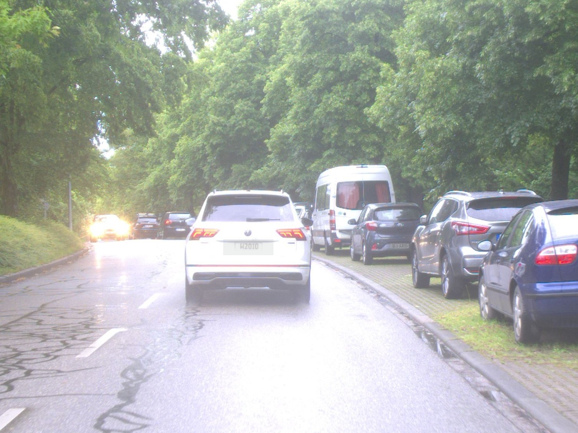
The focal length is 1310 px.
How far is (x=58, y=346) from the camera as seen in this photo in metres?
13.5

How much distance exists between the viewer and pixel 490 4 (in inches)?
1089

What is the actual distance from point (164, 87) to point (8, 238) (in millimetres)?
12822

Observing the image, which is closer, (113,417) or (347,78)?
(113,417)

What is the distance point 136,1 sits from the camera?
26276 millimetres

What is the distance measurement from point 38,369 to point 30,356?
1184mm

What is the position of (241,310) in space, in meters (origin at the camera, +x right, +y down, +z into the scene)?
(-0.65, 1.26, 17.71)

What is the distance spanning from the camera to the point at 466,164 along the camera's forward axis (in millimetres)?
28569

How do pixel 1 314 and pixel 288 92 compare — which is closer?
pixel 1 314

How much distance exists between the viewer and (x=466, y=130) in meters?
28.6

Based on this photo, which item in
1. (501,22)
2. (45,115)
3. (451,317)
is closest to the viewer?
(451,317)

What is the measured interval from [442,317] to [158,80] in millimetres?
26143

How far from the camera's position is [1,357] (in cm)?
1246

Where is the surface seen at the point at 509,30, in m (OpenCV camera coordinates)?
(4.55, -3.83, 27.11)

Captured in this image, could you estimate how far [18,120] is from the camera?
4217 centimetres

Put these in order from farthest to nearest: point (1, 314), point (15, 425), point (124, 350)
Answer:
point (1, 314)
point (124, 350)
point (15, 425)

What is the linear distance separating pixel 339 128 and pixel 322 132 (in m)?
1.26

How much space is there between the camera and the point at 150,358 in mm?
12211

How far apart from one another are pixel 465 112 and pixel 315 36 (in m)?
34.5

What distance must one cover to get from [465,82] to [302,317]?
13005 mm

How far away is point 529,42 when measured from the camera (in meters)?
26.6

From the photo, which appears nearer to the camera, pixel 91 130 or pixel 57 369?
pixel 57 369

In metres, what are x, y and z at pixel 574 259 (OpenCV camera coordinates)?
(2.70, 0.40, 12.42)
